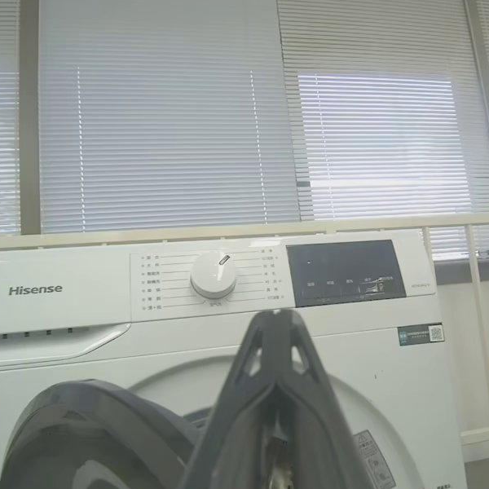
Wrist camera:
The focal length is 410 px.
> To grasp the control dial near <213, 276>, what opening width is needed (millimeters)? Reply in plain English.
From the image, the width of the control dial near <213, 276> is estimated at 53 mm.
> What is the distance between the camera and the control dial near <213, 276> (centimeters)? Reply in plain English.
Looking through the camera, the control dial near <213, 276> is about 46.9 cm away.
